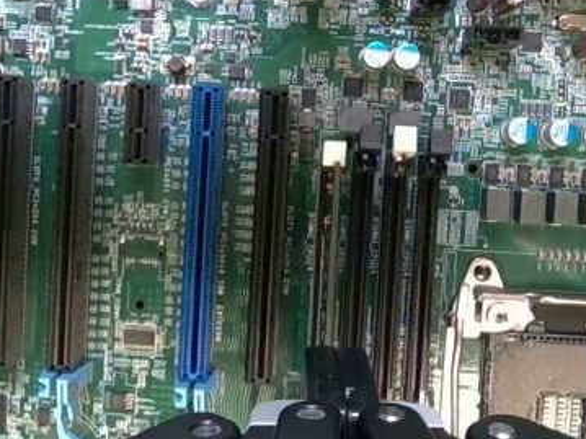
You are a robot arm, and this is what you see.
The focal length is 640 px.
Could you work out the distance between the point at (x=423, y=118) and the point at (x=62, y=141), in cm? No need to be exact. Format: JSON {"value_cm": 11}
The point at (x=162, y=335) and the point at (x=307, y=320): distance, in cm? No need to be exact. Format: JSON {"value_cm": 5}
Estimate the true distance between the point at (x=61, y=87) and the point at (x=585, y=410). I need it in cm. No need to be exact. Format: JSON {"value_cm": 19}
